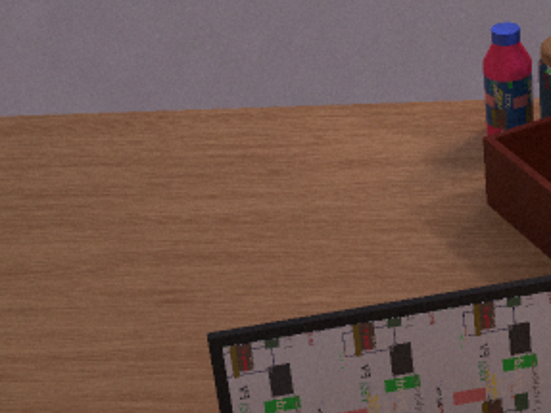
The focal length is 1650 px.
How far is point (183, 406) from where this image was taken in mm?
1400

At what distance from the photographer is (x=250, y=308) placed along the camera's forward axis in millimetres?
1517

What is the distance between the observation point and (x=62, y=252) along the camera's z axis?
5.393 feet

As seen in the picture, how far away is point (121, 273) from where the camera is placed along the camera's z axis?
1.596 metres

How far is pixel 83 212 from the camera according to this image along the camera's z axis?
1709 millimetres

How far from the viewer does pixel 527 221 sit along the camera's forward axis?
1.552 metres

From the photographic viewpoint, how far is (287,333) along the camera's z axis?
1.129 metres

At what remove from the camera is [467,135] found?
5.762ft

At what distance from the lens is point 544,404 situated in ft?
3.850
